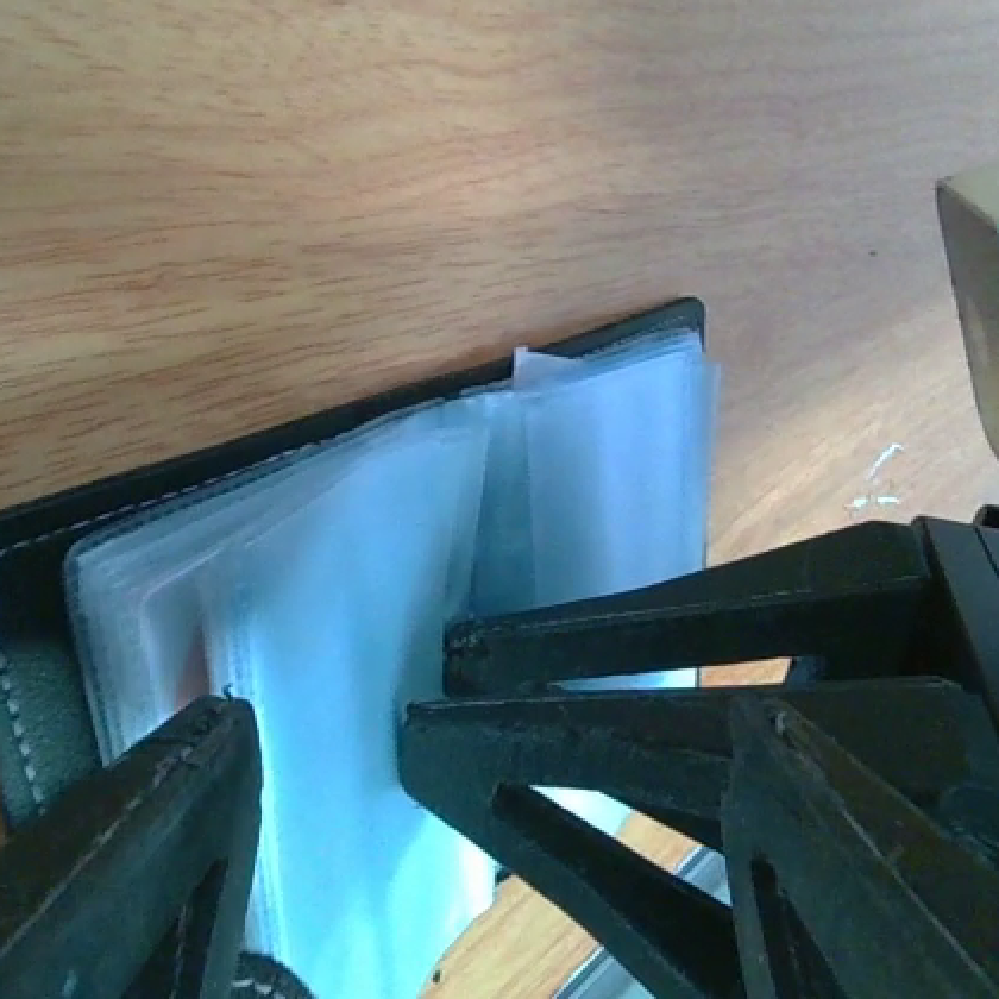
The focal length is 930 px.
[request] Should the end effector go left or right so it's aligned with the card holder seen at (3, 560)?
A) left
B) right
[reply] A
[request] Would moving the gripper 0.038 m in its pointing direction leave it still before the card holder?
A) Yes
B) No
[reply] B
[request] How much higher or lower than the tool line is the card holder, as seen by the wrist camera?
[reply] Up 0.012 m.
